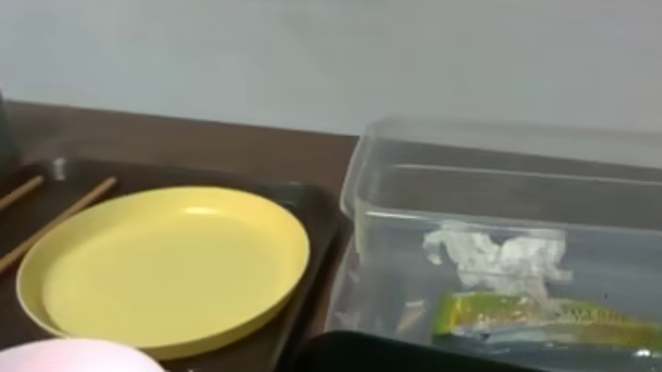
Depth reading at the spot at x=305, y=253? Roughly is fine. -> 40 cm.
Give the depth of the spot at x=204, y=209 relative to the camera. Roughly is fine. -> 47 cm.
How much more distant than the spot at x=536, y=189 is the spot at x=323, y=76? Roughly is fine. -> 22 cm.
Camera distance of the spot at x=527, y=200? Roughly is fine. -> 39 cm.
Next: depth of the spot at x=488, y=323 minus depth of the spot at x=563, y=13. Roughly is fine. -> -19 cm.
